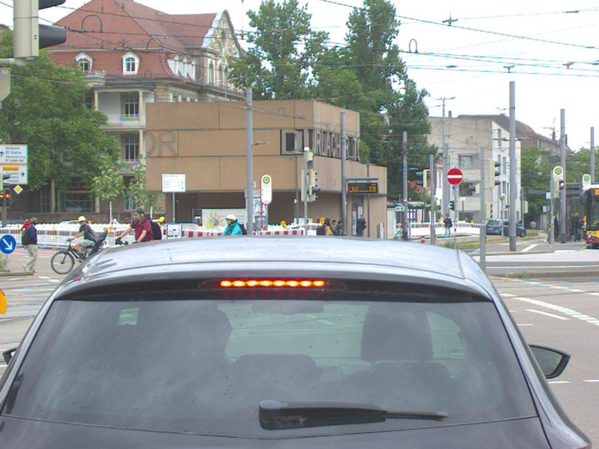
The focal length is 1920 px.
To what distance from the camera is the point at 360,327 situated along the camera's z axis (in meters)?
4.74

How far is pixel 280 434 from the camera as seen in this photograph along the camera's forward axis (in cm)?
422

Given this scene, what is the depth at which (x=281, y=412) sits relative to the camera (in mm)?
4281

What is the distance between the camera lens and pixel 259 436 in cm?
418

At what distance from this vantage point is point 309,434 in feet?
13.9

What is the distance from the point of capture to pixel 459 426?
4.25m

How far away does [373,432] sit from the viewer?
14.5ft

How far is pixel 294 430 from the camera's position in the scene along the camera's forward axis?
432 cm
